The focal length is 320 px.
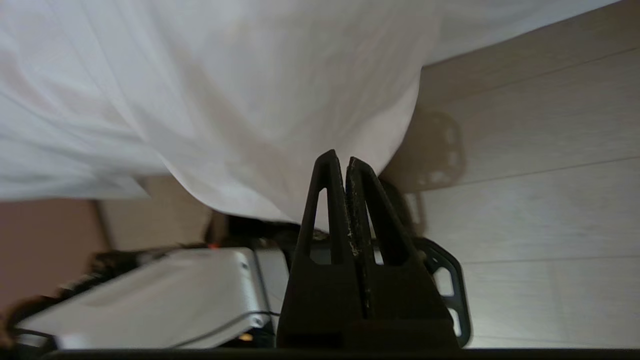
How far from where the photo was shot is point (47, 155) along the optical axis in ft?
1.58

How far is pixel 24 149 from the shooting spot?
0.47 meters

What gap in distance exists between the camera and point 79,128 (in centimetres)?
40.5

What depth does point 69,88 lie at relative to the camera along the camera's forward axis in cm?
38.2

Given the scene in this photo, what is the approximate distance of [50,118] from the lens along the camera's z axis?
0.40m
